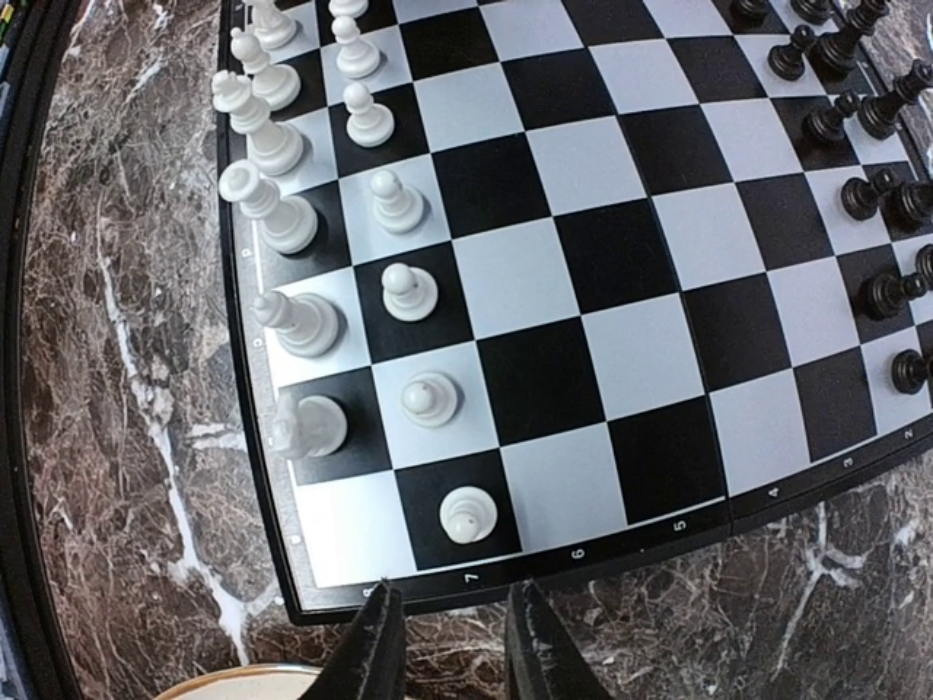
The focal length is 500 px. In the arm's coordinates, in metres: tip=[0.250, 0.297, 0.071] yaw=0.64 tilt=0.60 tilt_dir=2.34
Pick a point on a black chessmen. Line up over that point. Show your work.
Black chessmen: pixel (785, 59)
Going straight down, the gripper lands at: (468, 552)
Gap right in the picture ≈ 0.122 m
Gap up in the picture ≈ 0.166 m
Picture right, in the arm's axes = (cos(yaw), sin(yaw)) = (cos(0.64), sin(0.64)) = (0.802, 0.597)
Picture up, in the arm's axes = (-sin(yaw), cos(yaw)) = (-0.597, 0.802)
Move = gap right × picture right + gap up × picture up = 0.122 × (0.802, 0.597) + 0.166 × (-0.597, 0.802) = (-0.001, 0.206) m
New position = tip + move = (0.250, 0.297) + (-0.001, 0.206) = (0.249, 0.503) m
Length of the move = √((-0.001)² + 0.206²) = 0.206 m
Lined up before moving (within 0.02 m)? 0.206 ≥ 0.02, so no
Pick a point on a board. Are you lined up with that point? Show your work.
Board: pixel (656, 339)
Going straight down, the gripper lands at: (468, 552)
Gap right in the picture ≈ 0.055 m
Gap up in the picture ≈ 0.061 m
Picture right, in the arm's axes = (cos(yaw), sin(yaw)) = (cos(0.64), sin(0.64)) = (0.802, 0.597)
Picture up, in the arm's axes = (-sin(yaw), cos(yaw)) = (-0.597, 0.802)
Move = gap right × picture right + gap up × picture up = 0.055 × (0.802, 0.597) + 0.061 × (-0.597, 0.802) = (0.008, 0.082) m
New position = tip + move = (0.250, 0.297) + (0.008, 0.082) = (0.258, 0.379) m
Length of the move = √(0.008² + 0.082²) = 0.082 m
Lined up (within 0.02 m)? 0.082 ≥ 0.02, so no
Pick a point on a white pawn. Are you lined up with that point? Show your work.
White pawn: pixel (410, 290)
Going straight down, the gripper lands at: (468, 552)
Gap right in the picture ≈ -0.014 m
Gap up in the picture ≈ 0.073 m
Picture right, in the arm's axes = (cos(yaw), sin(yaw)) = (cos(0.64), sin(0.64)) = (0.802, 0.597)
Picture up, in the arm's axes = (-sin(yaw), cos(yaw)) = (-0.597, 0.802)
Move = gap right × picture right + gap up × picture up = -0.014 × (0.802, 0.597) + 0.073 × (-0.597, 0.802) = (-0.055, 0.050) m
New position = tip + move = (0.250, 0.297) + (-0.055, 0.050) = (0.195, 0.347) m
Length of the move = √((-0.055)² + 0.050²) = 0.074 m
Lined up (within 0.02 m)? 0.074 ≥ 0.02, so no
